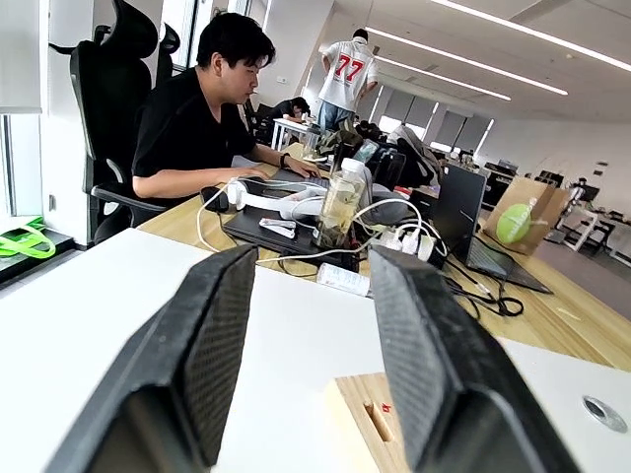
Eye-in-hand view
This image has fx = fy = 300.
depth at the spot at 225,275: 2.8 inches
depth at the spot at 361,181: 22.2 inches
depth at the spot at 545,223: 44.4 inches
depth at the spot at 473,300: 25.9 inches
